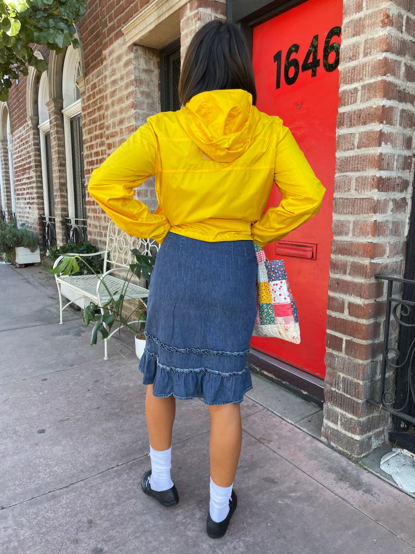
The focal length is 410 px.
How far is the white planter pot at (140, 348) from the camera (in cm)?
350.3
